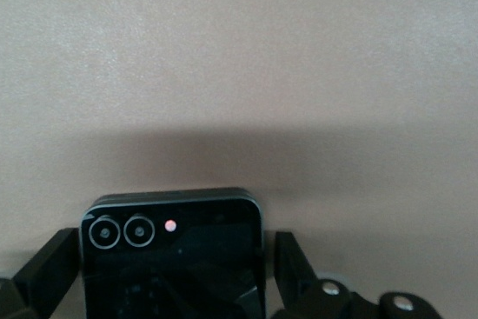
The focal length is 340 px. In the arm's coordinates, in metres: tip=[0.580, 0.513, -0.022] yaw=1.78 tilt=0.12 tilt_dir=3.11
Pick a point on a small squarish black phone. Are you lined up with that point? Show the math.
Small squarish black phone: pixel (175, 274)
Where the gripper would land: (179, 240)
Error right in the picture ≈ -0.001 m
Error up in the picture ≈ -0.001 m
Picture right, in the arm's axes = (cos(yaw), sin(yaw)) = (cos(1.78), sin(1.78)) = (-0.208, 0.978)
Picture up, in the arm's axes = (-sin(yaw), cos(yaw)) = (-0.978, -0.208)
Move = error right · picture right + error up · picture up = -0.001 · (-0.208, 0.978) + (-0.001) · (-0.978, -0.208) = (0.001, -0.001) m
New position = tip + move = (0.580, 0.513) + (0.001, -0.001) = (0.581, 0.512) m
Length of the move = √(0.001² + (-0.001)²) = 0.001 m
Lined up (within 0.02 m)? 0.001 < 0.02, so yes
